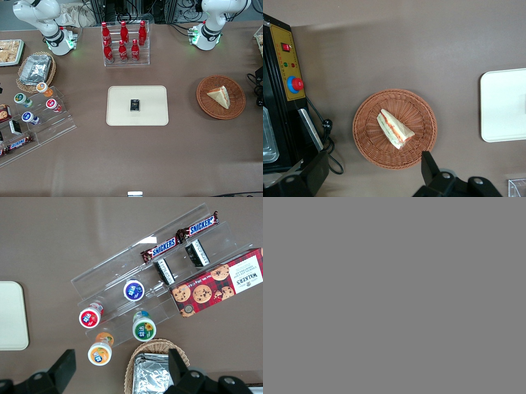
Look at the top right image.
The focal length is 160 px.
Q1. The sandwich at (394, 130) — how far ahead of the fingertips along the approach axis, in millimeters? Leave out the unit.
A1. 327

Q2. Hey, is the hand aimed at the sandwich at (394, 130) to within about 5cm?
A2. no

